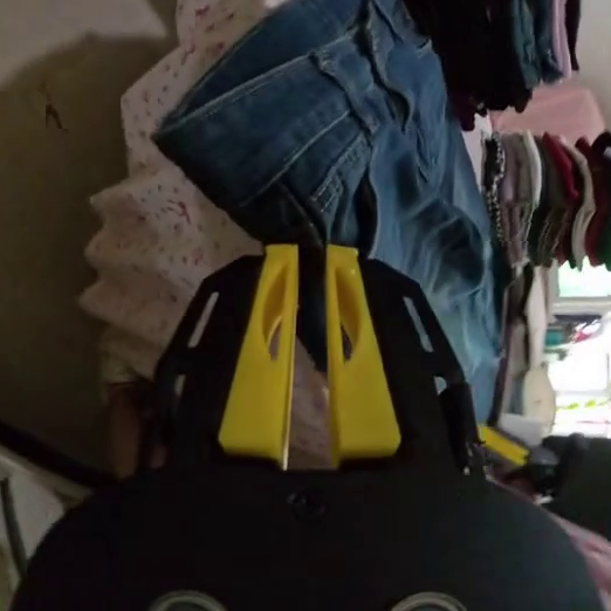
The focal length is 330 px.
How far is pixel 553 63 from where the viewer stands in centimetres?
37.1

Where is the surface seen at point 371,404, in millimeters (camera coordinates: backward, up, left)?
(-74, -23, -15)

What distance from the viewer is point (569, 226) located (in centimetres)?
71.8

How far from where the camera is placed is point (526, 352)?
3.978 ft

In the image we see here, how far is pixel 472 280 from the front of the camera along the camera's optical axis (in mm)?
422

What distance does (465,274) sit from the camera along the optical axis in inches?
16.16

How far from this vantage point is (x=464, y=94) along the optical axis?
49.8cm

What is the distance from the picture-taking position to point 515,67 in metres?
0.402

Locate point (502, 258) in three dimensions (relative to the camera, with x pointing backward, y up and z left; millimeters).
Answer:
(-890, 127, -602)

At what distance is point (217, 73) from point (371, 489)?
0.196 meters

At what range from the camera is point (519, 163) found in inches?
29.93

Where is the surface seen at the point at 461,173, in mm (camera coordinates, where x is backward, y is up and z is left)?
(-528, 233, -288)

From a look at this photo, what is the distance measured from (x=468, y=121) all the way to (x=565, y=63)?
236mm

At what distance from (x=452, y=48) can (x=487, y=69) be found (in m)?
0.080

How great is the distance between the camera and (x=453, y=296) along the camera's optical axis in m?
0.423
